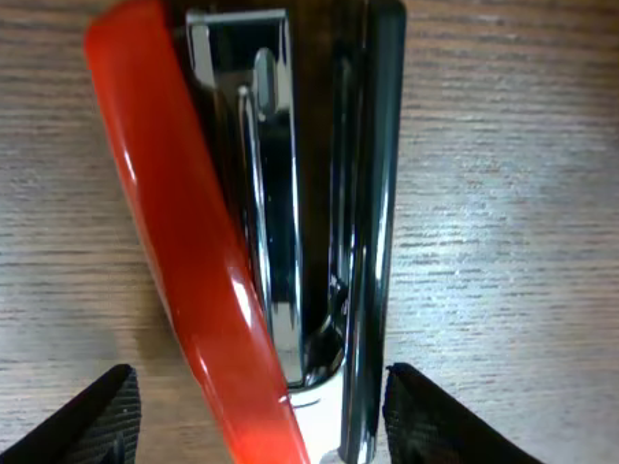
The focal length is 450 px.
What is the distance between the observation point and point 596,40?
0.08 m

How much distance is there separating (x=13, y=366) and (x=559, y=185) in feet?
0.41

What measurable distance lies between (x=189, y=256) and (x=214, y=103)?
0.075ft

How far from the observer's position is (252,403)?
8.2cm

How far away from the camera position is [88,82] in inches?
2.73

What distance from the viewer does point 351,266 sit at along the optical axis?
0.08 m

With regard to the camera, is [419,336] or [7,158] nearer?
[7,158]

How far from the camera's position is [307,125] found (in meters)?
0.08

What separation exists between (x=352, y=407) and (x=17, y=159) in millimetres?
79

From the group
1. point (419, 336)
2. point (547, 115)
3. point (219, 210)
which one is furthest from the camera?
point (419, 336)

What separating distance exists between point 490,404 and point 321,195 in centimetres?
9.0

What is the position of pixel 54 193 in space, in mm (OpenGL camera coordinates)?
(-47, 7, -77)

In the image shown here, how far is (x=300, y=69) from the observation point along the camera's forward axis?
75 millimetres

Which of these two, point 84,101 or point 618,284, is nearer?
point 84,101

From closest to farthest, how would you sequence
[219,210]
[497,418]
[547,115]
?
[219,210], [547,115], [497,418]

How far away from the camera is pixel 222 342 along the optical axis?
0.245ft

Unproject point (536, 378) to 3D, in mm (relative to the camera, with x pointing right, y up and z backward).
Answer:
(64, -42, -132)

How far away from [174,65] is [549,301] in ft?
0.35

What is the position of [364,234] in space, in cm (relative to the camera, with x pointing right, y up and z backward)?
(0.9, 0.0, -7.8)

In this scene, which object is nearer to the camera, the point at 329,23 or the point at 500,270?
the point at 329,23

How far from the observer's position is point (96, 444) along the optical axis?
6.9cm

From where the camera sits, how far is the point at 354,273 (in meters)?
0.08
